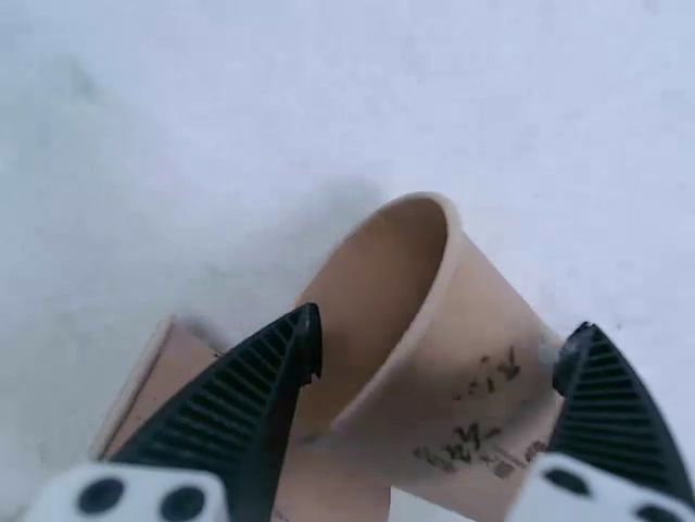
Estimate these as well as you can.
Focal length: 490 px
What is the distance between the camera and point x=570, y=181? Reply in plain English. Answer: The estimated depth of point x=570, y=181 from the camera is 0.163m.
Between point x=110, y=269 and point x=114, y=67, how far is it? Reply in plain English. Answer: The real-world distance between point x=114, y=67 and point x=110, y=269 is approximately 0.071m.
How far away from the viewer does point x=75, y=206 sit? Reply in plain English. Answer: Along the camera's viewing axis, point x=75, y=206 is 0.177m out.
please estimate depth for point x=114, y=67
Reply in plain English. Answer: Looking through the camera, point x=114, y=67 is about 0.162m away.
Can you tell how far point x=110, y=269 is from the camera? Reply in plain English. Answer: The camera is separated from point x=110, y=269 by 0.184m.
